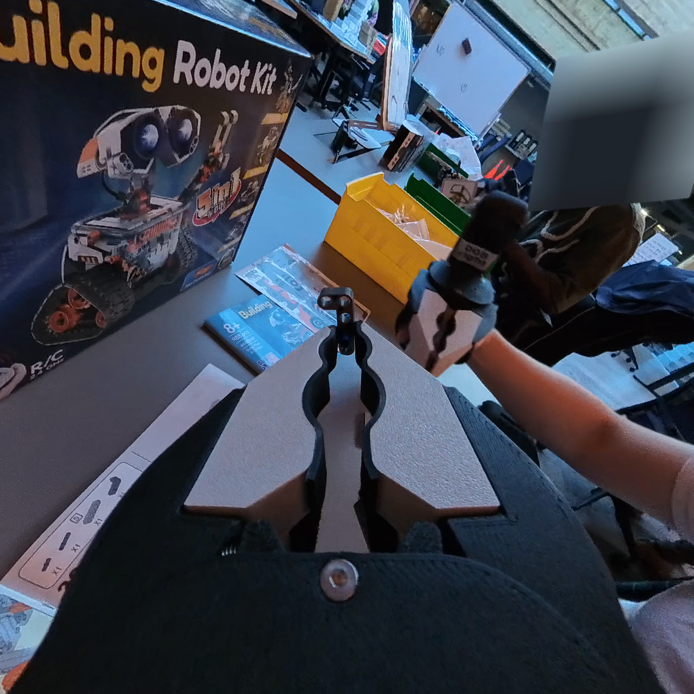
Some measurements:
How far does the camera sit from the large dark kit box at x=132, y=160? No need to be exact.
Depth: 18 cm.
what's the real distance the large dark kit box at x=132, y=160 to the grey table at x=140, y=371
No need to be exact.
About 16 cm.
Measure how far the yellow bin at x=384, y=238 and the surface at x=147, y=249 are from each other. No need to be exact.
They're about 37 cm apart.
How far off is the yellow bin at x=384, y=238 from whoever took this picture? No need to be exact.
Close to 53 cm.
